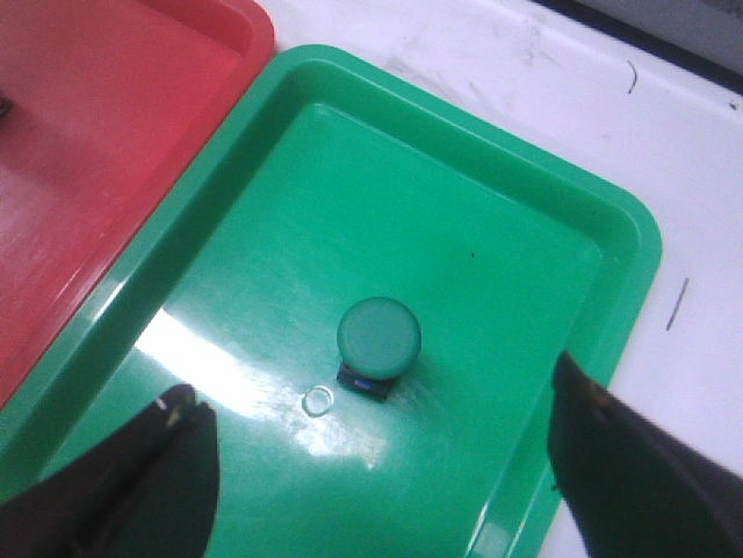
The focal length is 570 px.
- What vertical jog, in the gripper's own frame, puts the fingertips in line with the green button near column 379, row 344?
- 2.0 in down.
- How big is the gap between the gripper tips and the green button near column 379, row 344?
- Approximately 5.4 in.
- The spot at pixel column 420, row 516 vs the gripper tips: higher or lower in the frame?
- Lower.
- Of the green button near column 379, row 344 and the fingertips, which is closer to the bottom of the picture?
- The fingertips.
